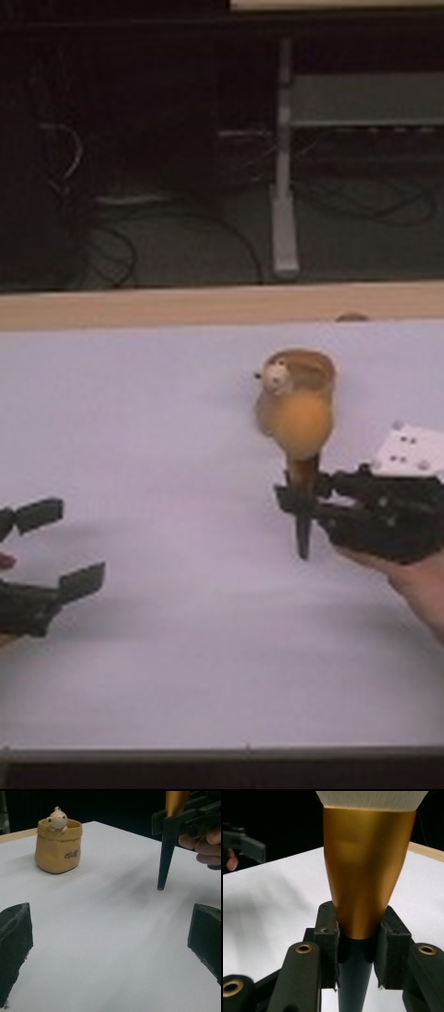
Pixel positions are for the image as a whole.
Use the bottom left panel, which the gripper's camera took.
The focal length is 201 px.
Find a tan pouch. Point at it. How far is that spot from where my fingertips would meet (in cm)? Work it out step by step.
Where the fingertips would meet: pixel (110, 914), depth ~ 11.4 cm
Tan pouch: pixel (59, 848), depth ~ 32.5 cm
Forward = object depth - fingertip depth = 32.5 - 11.4 = 21.1 cm
Right of the fingertips ~ -6.4 cm
Down from the fingertips ~ -9.4 cm
Straight-line distance = sqrt(forward**2 + right**2 + down**2) = sqrt(21.1**2 + (-6.4)**2 + (-9.4)**2) = 24.0 cm
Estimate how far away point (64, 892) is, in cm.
30.9
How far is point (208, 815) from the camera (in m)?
0.216
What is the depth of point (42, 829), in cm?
31.8
